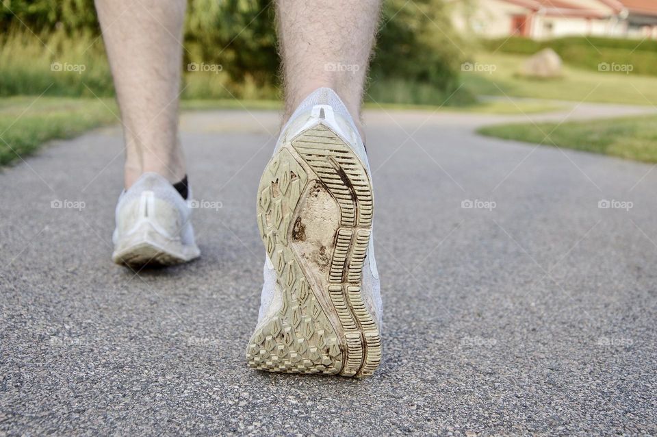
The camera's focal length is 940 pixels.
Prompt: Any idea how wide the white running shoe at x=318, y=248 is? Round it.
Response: I'd put it at 9 cm.

